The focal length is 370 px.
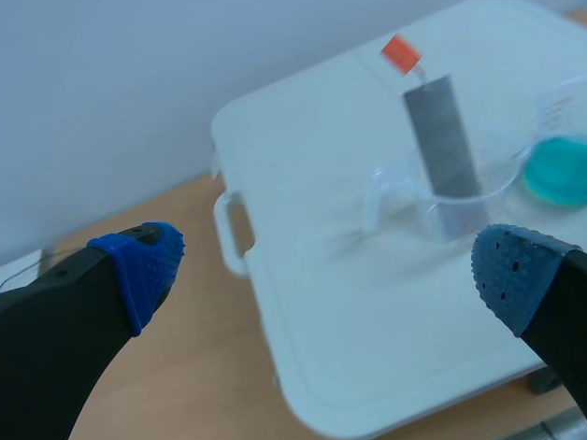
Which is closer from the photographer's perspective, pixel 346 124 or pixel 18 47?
pixel 346 124

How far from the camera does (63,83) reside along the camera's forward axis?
0.672m

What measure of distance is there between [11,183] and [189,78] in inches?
17.23

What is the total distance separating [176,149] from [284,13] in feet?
1.220

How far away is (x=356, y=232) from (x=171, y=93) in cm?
53.7

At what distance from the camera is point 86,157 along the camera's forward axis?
78.5 centimetres

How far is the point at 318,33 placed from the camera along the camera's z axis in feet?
2.500

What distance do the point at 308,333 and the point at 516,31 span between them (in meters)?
0.557

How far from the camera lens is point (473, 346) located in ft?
1.020

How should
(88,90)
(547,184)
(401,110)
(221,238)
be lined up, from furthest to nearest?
(88,90) > (401,110) > (221,238) > (547,184)

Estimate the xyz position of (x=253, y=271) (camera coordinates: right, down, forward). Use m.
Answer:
(-0.045, 0.058, 0.416)

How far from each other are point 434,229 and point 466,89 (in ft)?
0.848

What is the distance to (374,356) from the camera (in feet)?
1.073

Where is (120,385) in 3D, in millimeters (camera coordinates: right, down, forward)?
(-297, 284, 620)

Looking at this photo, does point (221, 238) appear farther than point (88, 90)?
No

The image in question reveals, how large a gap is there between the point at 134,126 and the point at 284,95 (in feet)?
1.160

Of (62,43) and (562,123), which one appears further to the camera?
(62,43)

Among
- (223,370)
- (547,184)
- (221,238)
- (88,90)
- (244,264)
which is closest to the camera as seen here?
(547,184)

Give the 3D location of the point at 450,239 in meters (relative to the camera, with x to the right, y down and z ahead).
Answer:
(0.157, 0.020, 0.367)

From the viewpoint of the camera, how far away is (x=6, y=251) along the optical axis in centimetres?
88.5

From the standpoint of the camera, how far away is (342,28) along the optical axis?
0.773 meters

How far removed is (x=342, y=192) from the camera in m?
0.459

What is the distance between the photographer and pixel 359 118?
0.537 m
